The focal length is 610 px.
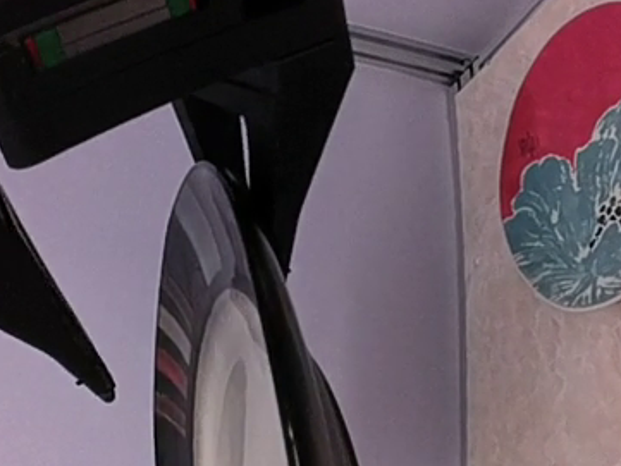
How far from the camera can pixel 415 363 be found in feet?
1.874

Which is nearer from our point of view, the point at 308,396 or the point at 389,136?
the point at 308,396

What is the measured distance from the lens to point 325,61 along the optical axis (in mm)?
125

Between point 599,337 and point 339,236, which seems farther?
point 339,236

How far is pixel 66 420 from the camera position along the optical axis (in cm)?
46.6

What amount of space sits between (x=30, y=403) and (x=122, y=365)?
8.8 centimetres

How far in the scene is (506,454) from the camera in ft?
1.482

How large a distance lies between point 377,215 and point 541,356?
0.776ft

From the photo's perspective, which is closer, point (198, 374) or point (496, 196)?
point (198, 374)

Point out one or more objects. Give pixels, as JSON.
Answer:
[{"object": "round black-rimmed cream ceramic plate", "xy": [239, 449]}]

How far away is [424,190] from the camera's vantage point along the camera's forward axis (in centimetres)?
64.0

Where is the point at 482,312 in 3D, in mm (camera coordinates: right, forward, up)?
(155, 529, -71)

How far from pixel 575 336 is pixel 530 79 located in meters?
0.201

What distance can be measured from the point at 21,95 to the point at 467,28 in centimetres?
62.9

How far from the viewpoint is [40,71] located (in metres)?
0.091

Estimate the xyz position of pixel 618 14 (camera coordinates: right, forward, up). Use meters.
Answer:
(0.204, 0.354, 0.149)

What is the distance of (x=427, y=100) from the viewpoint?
684 mm

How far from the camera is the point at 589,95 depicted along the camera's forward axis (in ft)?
1.307
